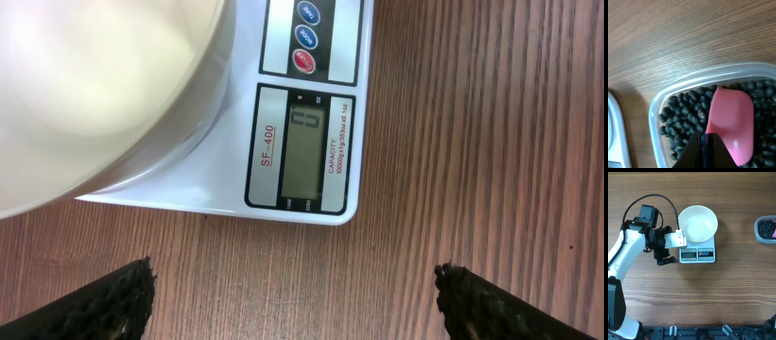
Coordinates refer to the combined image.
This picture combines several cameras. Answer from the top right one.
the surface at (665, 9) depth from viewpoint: 0.26 m.
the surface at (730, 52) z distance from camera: 0.19 m.
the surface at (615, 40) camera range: 0.35 m.
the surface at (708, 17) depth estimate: 0.21 m.
